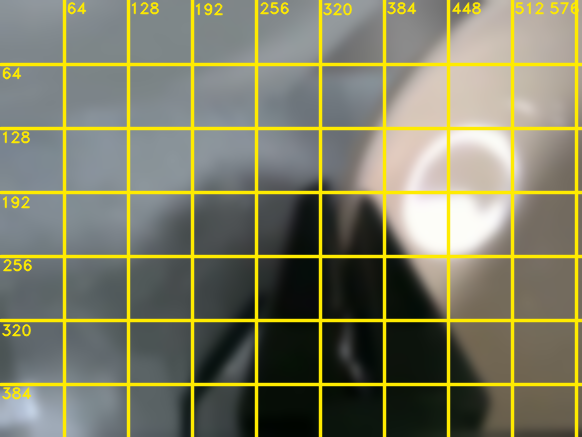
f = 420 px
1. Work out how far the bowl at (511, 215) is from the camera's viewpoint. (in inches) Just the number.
6.8
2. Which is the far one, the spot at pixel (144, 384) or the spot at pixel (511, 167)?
spot at pixel (144, 384)
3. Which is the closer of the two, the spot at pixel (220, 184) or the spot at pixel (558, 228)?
spot at pixel (558, 228)
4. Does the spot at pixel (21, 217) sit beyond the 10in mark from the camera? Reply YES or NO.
YES
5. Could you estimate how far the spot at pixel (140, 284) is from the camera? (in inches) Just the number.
26.4
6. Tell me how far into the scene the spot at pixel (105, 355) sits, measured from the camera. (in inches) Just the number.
26.5
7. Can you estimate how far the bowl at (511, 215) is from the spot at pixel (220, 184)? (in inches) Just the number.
21.5
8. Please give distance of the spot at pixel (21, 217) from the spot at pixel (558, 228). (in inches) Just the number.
26.4
